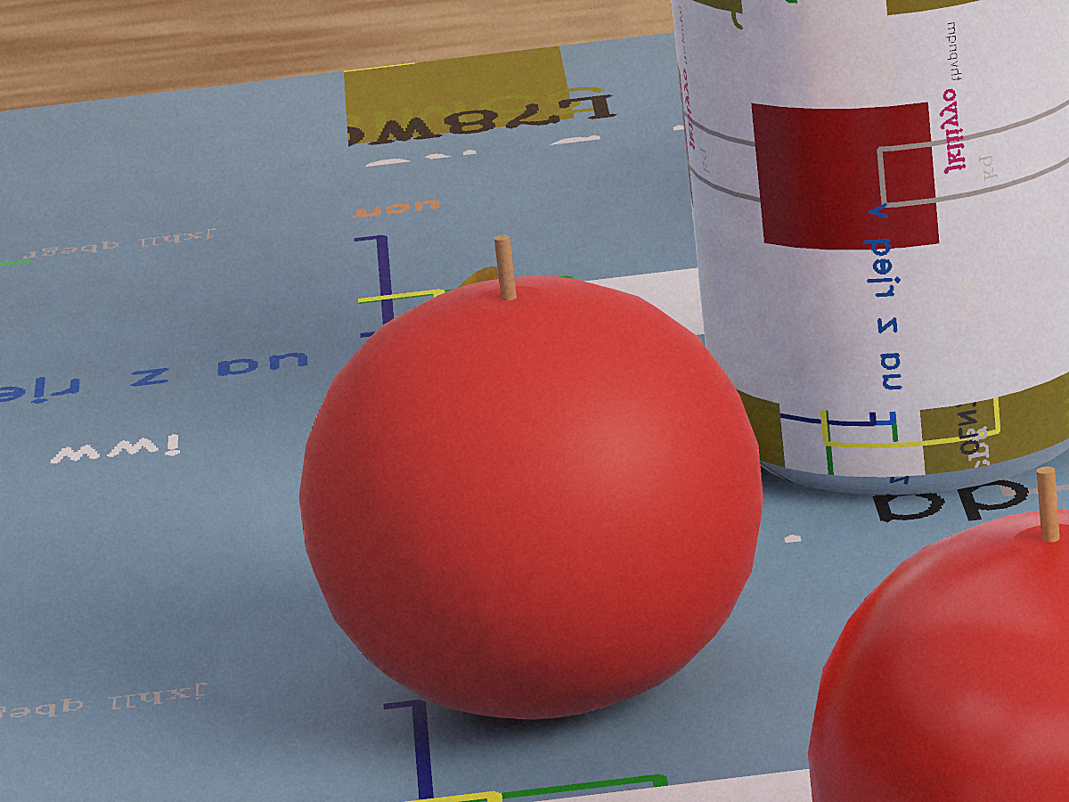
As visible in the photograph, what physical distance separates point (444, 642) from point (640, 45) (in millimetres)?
392

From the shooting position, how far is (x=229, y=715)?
80.3 cm

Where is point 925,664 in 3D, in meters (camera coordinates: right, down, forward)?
(0.053, 0.035, 0.655)

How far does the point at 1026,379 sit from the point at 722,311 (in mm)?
56

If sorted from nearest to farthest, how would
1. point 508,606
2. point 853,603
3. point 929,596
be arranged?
point 929,596 → point 508,606 → point 853,603

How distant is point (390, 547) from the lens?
757 millimetres

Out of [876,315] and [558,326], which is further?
[876,315]

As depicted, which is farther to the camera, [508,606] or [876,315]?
[876,315]

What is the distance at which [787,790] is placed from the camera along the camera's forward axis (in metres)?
0.75

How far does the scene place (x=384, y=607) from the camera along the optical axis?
0.76 m

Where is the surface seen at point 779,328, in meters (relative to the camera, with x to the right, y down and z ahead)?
(0.043, -0.013, 0.852)

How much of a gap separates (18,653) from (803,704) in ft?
0.47

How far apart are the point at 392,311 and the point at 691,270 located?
0.06 metres

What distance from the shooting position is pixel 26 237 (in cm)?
104.6

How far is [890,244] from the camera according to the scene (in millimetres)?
837

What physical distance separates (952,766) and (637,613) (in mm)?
118

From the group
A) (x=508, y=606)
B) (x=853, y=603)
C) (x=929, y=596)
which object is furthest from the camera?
(x=853, y=603)

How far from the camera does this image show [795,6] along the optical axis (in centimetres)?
82.6

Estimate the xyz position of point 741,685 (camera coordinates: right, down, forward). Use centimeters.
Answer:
(3.4, 4.6, 79.3)

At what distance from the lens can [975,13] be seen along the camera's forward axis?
0.82 m

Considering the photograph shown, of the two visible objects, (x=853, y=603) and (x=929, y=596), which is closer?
(x=929, y=596)

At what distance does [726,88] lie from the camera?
2.761ft

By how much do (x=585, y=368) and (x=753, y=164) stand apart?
9.7 centimetres
